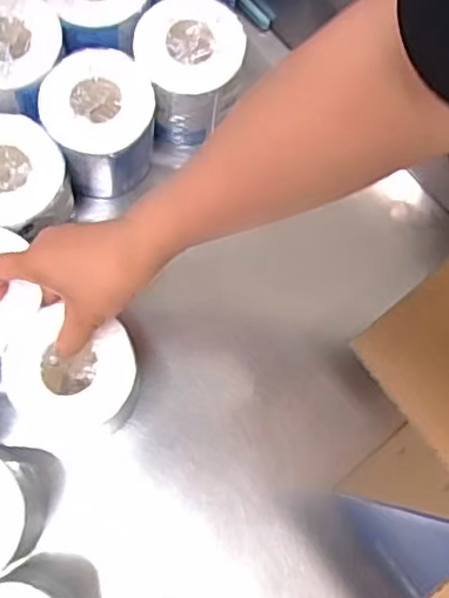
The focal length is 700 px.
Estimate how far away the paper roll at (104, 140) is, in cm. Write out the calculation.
Opposite edges: (96, 49), (96, 208)
Actual size ≈ 14.5 cm
Apparent size = 208 - 49 = 159 px
Depth = focal length · actual size / apparent size = 700 · 14.5 / 159 = 63.8 cm
